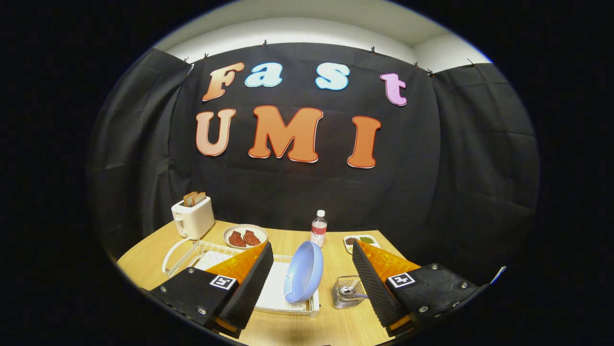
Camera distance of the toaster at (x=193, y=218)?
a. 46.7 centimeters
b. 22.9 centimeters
a.
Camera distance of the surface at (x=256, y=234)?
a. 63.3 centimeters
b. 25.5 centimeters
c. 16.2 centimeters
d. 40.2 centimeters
a.
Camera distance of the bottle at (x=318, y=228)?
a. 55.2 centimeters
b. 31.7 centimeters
a.
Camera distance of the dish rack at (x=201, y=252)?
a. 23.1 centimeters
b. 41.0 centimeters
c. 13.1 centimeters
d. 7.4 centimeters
b.
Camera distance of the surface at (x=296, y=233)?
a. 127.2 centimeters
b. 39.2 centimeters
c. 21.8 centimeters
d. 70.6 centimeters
d.
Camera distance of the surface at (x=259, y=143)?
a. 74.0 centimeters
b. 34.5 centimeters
a.
